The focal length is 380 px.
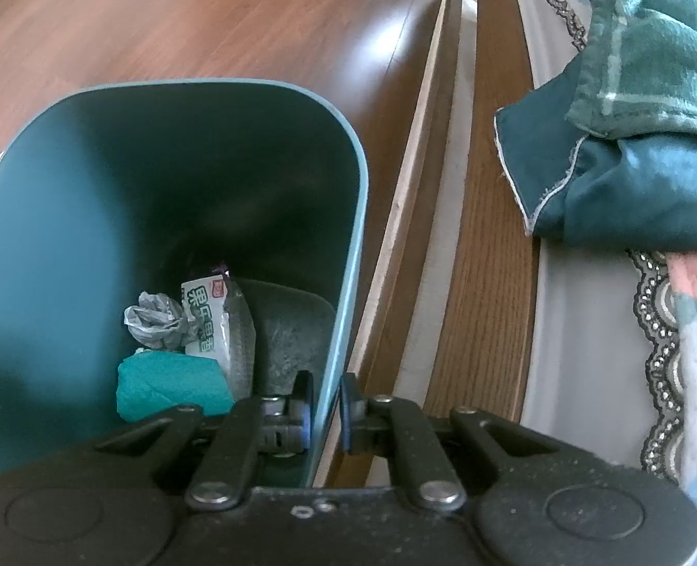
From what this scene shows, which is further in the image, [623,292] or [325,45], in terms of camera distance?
[325,45]

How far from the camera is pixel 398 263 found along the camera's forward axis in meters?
0.549

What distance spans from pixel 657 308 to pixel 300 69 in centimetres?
61.3

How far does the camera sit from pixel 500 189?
1.217 feet

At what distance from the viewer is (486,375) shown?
30.3cm

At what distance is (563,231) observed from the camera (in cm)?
25.5

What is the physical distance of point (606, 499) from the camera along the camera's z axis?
4.7 cm

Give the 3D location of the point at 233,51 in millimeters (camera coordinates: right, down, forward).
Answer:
(-185, -383, 527)

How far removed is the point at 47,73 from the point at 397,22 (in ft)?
2.413

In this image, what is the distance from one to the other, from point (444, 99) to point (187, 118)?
57.3 cm

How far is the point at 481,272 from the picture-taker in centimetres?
35.7

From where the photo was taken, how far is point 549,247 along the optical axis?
301 millimetres

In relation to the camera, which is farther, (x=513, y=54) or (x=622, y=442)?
(x=513, y=54)

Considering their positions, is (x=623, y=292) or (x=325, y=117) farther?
(x=623, y=292)

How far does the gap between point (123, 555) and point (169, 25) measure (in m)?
0.705

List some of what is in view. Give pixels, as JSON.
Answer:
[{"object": "white printed wrapper", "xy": [214, 321]}, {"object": "dark green blanket", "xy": [645, 146]}, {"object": "crumpled grey scrap", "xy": [154, 321]}]

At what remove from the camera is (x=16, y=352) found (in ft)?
0.533

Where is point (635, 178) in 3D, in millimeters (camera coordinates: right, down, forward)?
(191, -70, 194)
